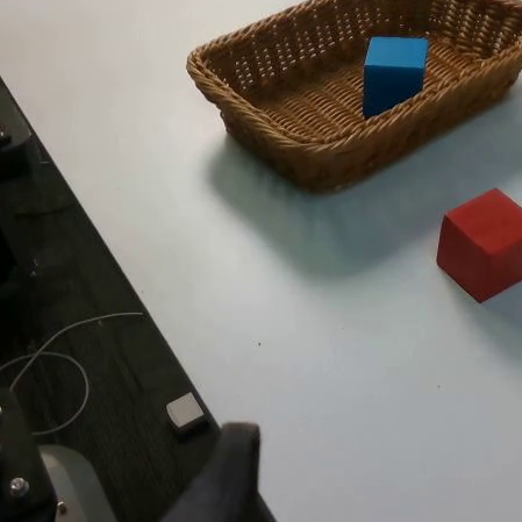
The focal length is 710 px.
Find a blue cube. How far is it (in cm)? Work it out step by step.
Location: (393, 72)
Edges: (363, 76), (423, 78)
Size in pixels = sqrt((423 - 363)^2 + (78 - 76)^2) = 60 px
Actual size ≈ 5.0 cm
Depth = focal length * actual size / size in pixels = 710 * 5.0 / 60 = 59.2 cm
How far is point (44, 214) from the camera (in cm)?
169.0
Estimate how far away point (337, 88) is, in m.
0.685
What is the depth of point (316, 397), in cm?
45.2
